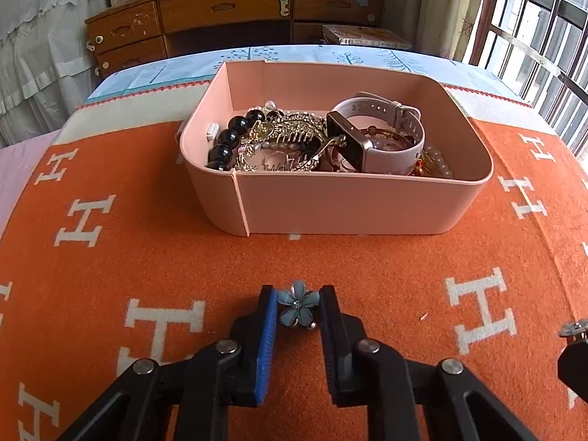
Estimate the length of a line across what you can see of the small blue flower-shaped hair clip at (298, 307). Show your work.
Actual size: about 2.2 cm
Edge pixels: (298, 280), (298, 327)
Size in pixels = 327 - 280 = 47 px
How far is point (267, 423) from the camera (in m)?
0.095
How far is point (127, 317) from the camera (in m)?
0.120
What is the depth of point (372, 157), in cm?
15.0
